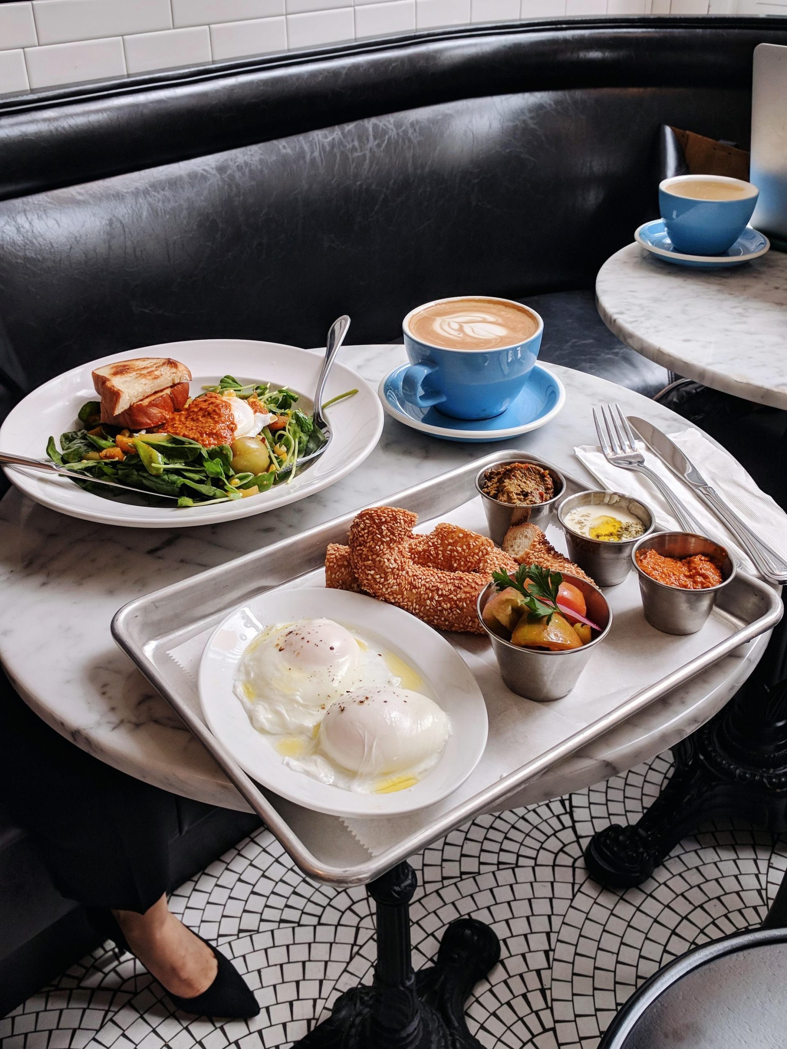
**Question:** Is the distance from the camera to the white oval plate at (379, 630) smaller than the distance from the camera to the black pointed flat shoe at (210, 1000)? Reply YES or NO.
**Answer:** YES

**Question:** Which is further into the scene, the blue saucer at (479, 429) or pixel (704, 898)?
**Answer:** Looks like pixel (704, 898).

**Question:** distance the white oval plate at (379, 630) and the silver spoon at (326, 366)
(Unit: m)
**Answer:** Around 0.377 meters, point to point.

**Question:** the silver spoon at (326, 366) further from lens than pixel (106, 238)
Reply YES or NO.
**Answer:** NO

**Question:** What is the depth value of the salad greens at (187, 453), in m?
**Answer:** About 1.061 meters from the camera.

